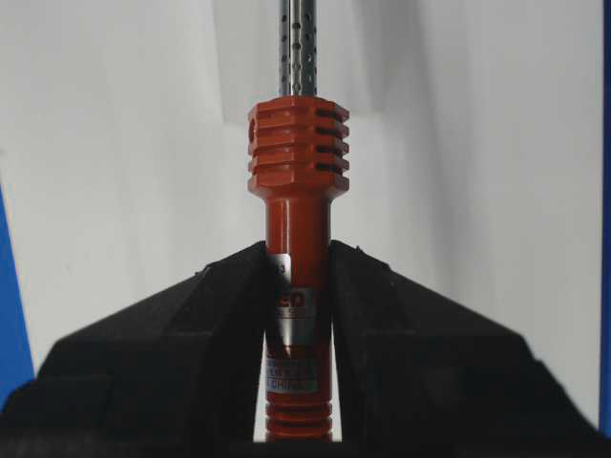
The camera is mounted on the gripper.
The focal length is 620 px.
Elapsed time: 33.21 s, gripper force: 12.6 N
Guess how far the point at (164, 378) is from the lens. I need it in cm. 7.3
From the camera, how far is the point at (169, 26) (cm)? 22.0
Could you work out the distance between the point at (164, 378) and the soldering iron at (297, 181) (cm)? 7.6
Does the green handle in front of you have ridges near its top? It has ridges, but it's red-orange, not green
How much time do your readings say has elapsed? 33.21 s
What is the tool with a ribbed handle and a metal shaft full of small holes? A soldering iron
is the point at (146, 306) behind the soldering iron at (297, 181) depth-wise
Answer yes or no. no
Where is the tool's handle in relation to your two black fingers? Between them
